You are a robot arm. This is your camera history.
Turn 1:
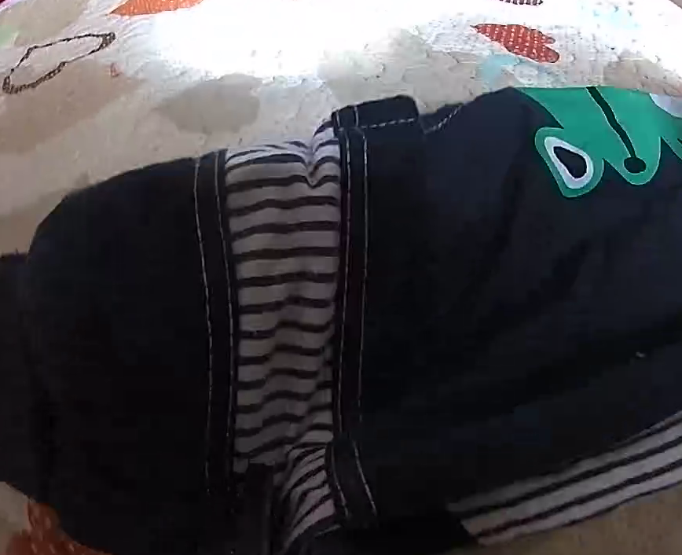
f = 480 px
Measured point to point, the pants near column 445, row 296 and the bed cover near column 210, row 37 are 26.2 cm apart.
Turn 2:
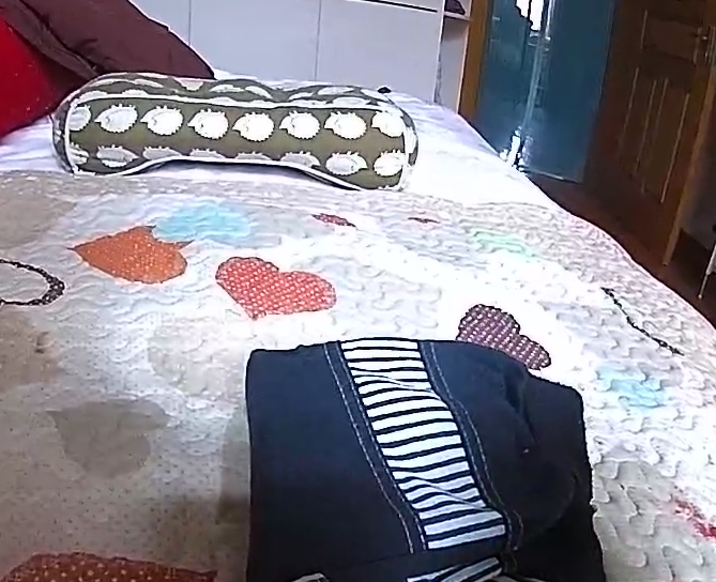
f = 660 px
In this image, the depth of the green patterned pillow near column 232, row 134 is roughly 72.4 cm.
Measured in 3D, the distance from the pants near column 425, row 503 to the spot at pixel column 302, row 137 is 55.4 cm.
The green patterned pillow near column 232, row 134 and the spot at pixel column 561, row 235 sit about 38.1 cm from each other.
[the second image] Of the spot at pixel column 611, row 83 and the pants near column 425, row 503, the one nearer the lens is the pants near column 425, row 503.
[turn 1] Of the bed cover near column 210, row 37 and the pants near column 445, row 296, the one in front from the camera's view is the pants.
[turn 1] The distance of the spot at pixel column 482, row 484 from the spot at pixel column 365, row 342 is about 5.1 cm.
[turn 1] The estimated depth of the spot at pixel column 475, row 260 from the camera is 15.0 cm.
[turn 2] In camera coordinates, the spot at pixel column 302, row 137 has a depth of 73.2 cm.
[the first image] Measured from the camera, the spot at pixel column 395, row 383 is 13.3 cm away.
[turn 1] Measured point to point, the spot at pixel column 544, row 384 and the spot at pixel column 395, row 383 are 4.6 cm apart.
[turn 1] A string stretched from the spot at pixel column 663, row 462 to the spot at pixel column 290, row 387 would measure 12.4 cm.
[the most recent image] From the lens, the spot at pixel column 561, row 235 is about 73.2 cm away.
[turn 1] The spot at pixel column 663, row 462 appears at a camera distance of 12.4 cm.
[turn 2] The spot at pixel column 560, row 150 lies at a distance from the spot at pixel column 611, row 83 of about 49.3 cm.
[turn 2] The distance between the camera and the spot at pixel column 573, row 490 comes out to 27.2 cm.
